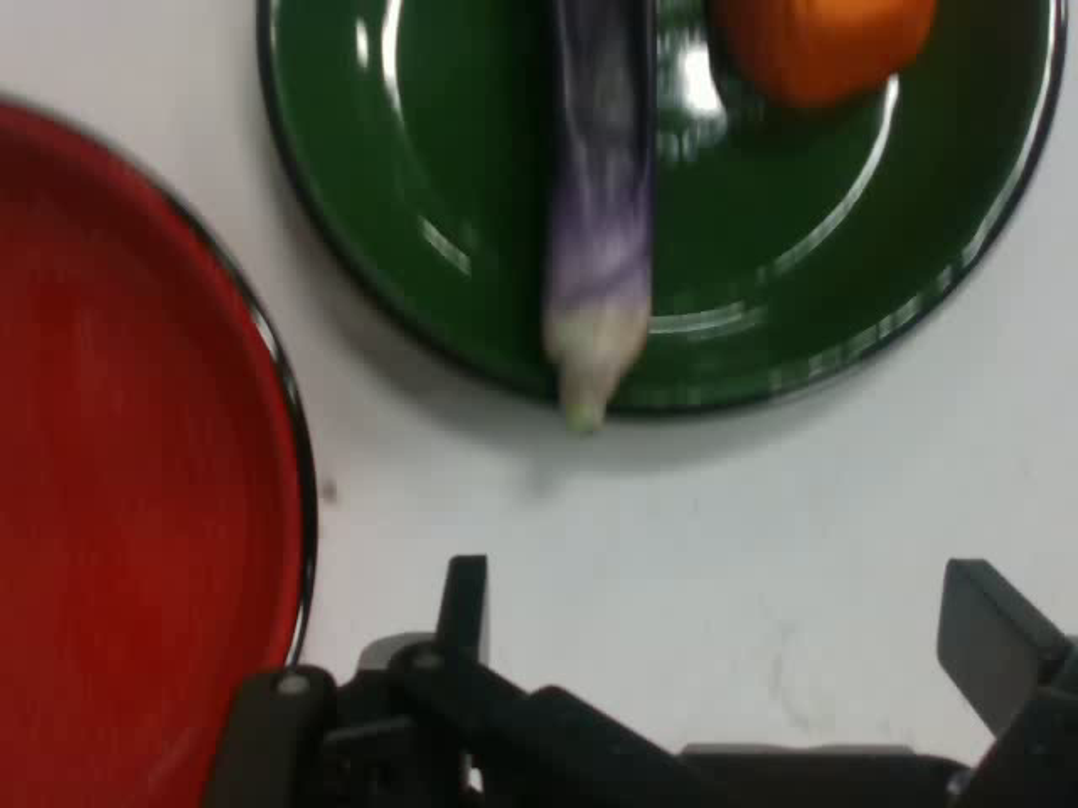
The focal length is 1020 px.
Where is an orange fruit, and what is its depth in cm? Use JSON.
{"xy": [826, 41], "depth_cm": 26.6}
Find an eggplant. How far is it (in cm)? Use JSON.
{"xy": [598, 221], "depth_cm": 26.6}
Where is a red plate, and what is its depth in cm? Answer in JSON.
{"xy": [137, 507], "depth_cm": 30.5}
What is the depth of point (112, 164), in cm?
27.3
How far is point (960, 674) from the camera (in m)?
0.16
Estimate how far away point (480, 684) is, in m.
0.12
